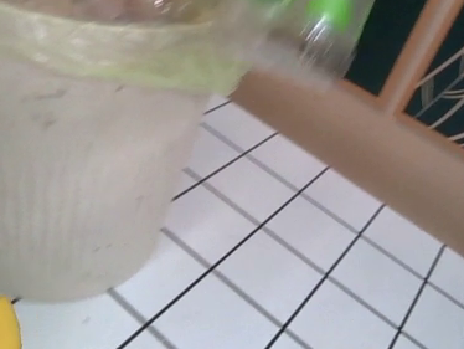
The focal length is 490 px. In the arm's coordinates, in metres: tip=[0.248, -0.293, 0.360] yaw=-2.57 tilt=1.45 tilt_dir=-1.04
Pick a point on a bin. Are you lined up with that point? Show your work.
Bin: pixel (60, 122)
Spot straight below the gripper: below the image
Gap right in the image ≈ -0.097 m
Gap up in the image ≈ 0.210 m
Image right, in the arm's axes = (cos(yaw), sin(yaw)) = (cos(-2.57), sin(-2.57)) = (-0.841, -0.541)
Image up, in the arm's axes = (-sin(yaw), cos(yaw)) = (0.541, -0.841)
Move = gap right × image right + gap up × image up = -0.097 × (-0.841, -0.541) + 0.210 × (0.541, -0.841) = (0.195, -0.124) m
Target = tip + move = (0.248, -0.293) + (0.195, -0.124) = (0.443, -0.417) m
Distance to move = √(0.195² + (-0.124)²) = 0.231 m
Lined up (within 0.02 m)? 0.231 ≥ 0.02, so no
